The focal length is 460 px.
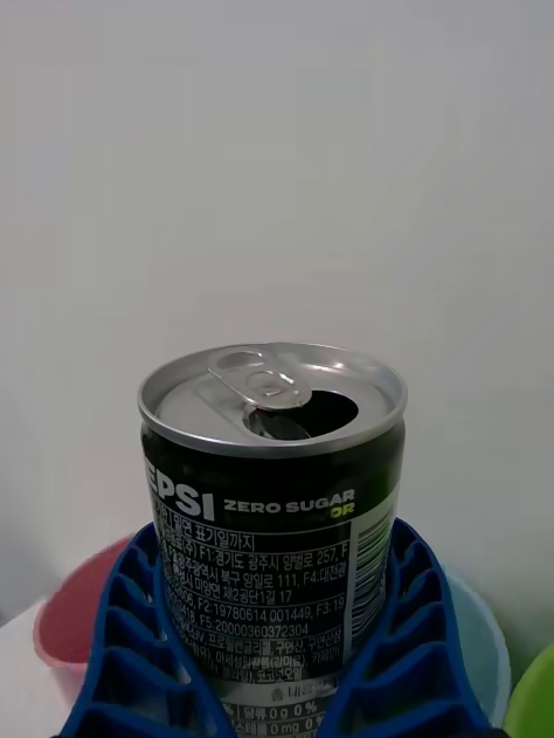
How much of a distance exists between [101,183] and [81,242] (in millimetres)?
64

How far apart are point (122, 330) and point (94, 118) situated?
0.170m

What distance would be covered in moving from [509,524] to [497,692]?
91 millimetres

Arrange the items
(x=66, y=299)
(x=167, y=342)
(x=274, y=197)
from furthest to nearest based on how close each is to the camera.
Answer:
(x=66, y=299) → (x=167, y=342) → (x=274, y=197)

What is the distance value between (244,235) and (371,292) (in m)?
0.095

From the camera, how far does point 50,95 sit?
1.204ft

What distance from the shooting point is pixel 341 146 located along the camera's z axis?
9.66 inches

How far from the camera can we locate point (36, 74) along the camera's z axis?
368mm

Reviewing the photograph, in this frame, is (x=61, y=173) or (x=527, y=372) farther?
(x=61, y=173)

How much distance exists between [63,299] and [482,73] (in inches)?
15.68

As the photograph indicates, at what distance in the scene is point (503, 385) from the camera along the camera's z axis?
23.6 centimetres

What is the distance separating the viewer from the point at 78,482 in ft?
1.879

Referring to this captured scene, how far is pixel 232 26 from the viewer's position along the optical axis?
0.259 m

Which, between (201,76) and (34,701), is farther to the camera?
(34,701)

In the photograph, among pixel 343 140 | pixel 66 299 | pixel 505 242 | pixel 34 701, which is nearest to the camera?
pixel 505 242

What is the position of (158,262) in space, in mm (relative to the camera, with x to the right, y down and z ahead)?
(-92, -83, 357)

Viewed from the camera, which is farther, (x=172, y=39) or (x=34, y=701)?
(x=34, y=701)

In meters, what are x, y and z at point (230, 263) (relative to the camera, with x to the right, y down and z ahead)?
(-0.032, -0.072, 0.315)

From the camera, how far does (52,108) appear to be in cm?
37.1

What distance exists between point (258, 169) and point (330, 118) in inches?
2.11

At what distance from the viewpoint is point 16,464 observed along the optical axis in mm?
680

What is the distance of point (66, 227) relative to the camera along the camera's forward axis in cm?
41.2

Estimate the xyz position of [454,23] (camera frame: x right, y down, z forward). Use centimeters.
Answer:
(7.7, -15.1, 20.0)
